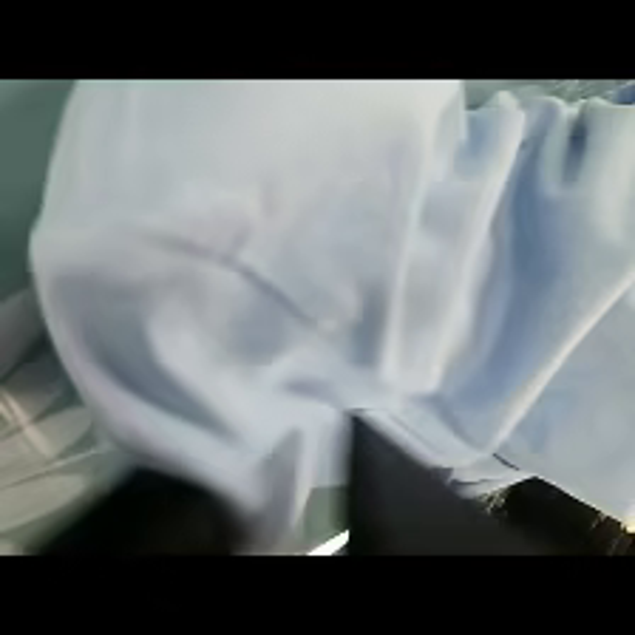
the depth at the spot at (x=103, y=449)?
181 mm.
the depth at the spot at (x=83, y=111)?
130 mm.
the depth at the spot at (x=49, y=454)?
167 mm.
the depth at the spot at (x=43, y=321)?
146 mm.
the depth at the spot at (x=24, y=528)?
172 mm.
